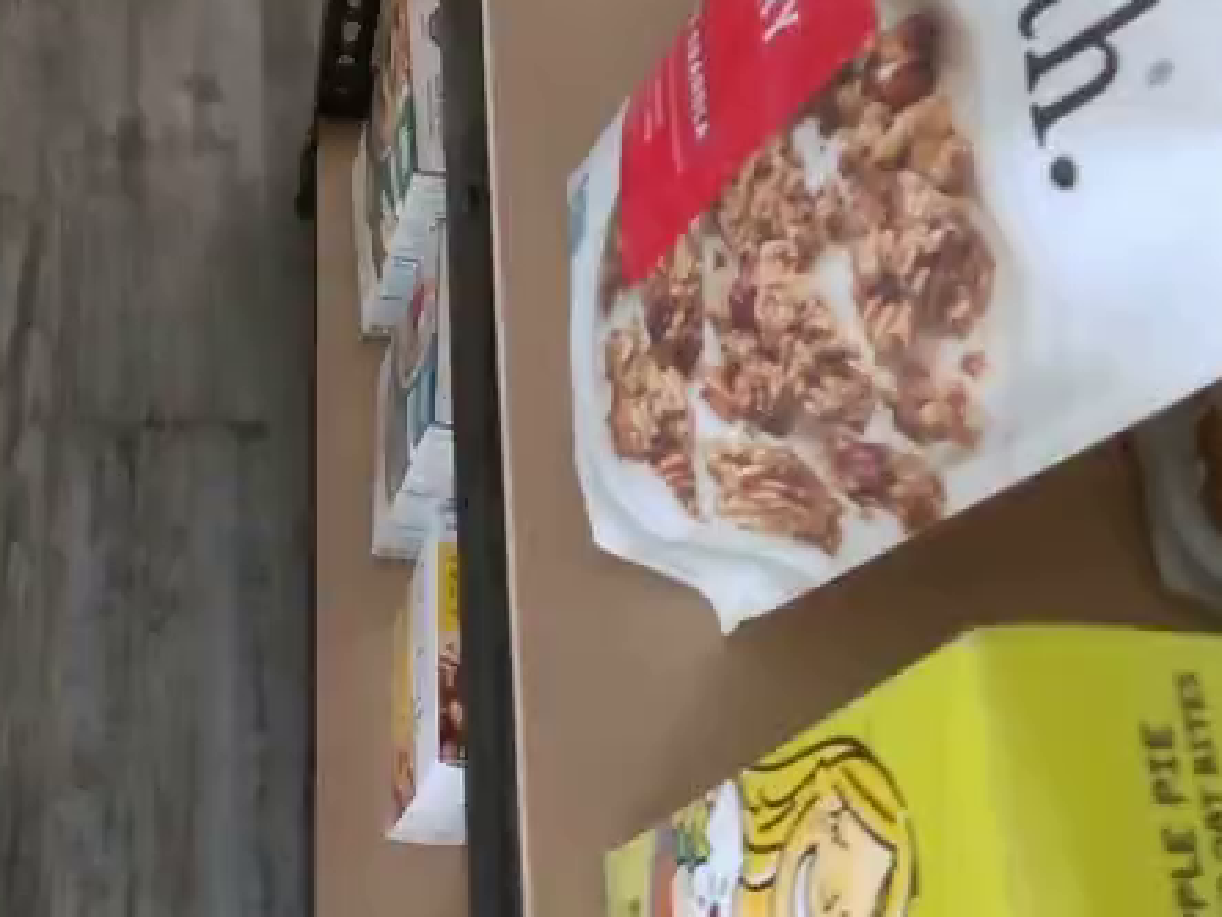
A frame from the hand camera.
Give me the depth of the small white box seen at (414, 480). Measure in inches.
Seen from the camera, the small white box seen at (414, 480) lies at a depth of 36.5 inches.
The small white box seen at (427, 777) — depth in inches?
The scene depth at the small white box seen at (427, 777) is 32.4 inches.
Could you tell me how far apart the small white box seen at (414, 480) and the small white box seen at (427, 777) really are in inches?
The estimated distance from the small white box seen at (427, 777) to the small white box seen at (414, 480) is 7.1 inches.
